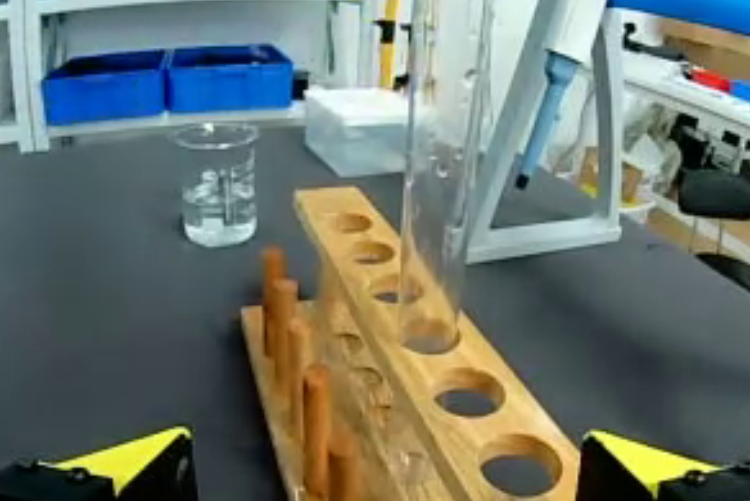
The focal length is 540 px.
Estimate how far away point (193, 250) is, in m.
0.40
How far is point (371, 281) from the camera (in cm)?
20.7
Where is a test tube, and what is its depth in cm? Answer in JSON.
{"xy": [450, 26], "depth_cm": 13.2}
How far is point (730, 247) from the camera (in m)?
2.07
